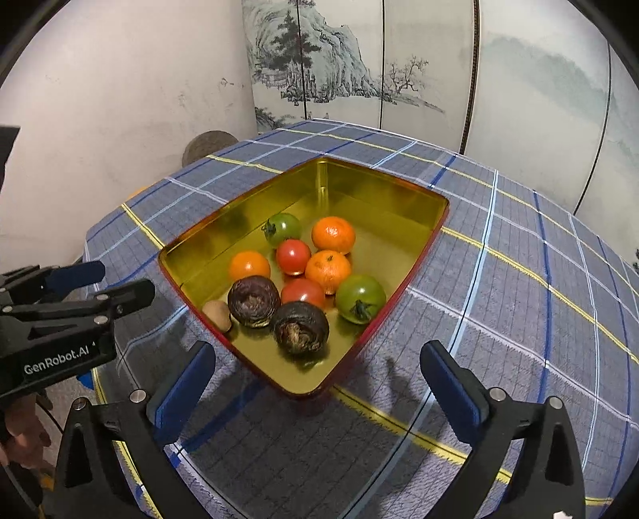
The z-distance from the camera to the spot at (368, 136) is 512 mm.
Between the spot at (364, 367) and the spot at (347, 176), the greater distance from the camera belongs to the spot at (347, 176).
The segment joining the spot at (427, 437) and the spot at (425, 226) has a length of 220 mm.
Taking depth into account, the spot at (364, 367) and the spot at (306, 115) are 1492 mm apart.
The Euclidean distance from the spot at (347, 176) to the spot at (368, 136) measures 310 mm.
